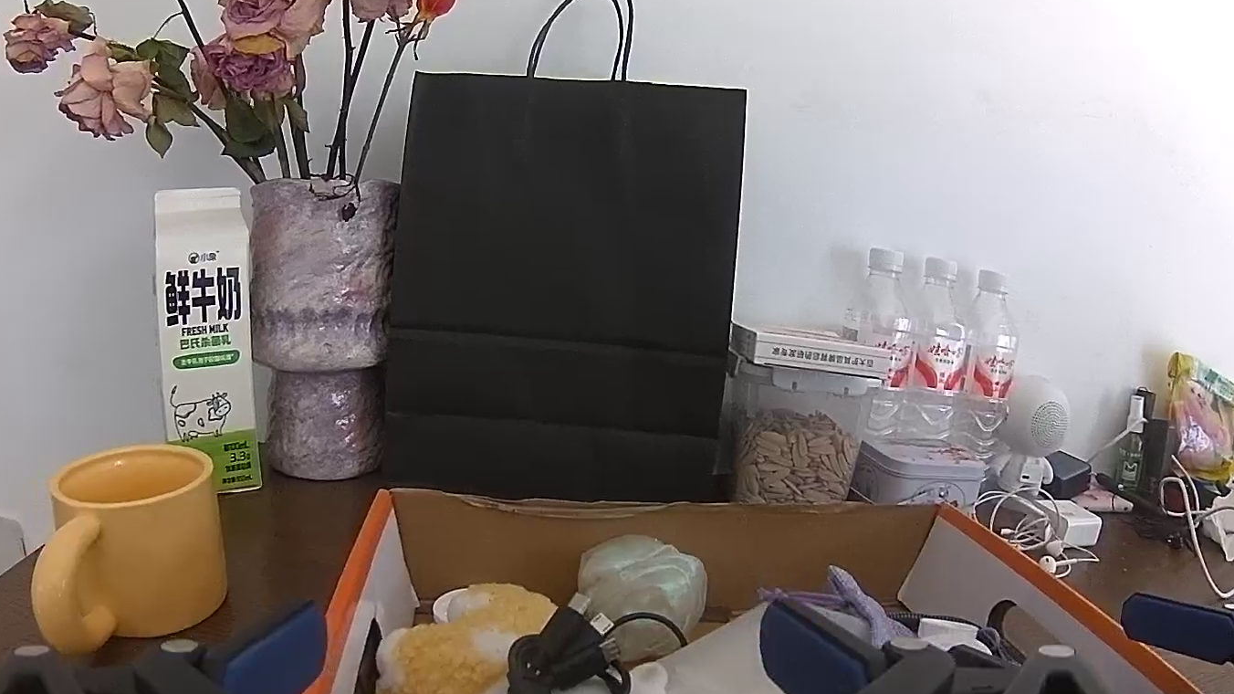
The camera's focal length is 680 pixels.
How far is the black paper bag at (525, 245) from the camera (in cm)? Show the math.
Physical span ~ 24.7 cm
Edges: (397, 234), (734, 265)
Span in the image = sqrt((734 - 397)**2 + (265 - 234)**2) = 338 px
Distance = focal length * physical span / span in the image = 680 * 24.7 / 338 = 49.7 cm
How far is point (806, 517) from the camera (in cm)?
35.5
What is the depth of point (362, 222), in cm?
48.0
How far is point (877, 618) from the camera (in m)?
0.231
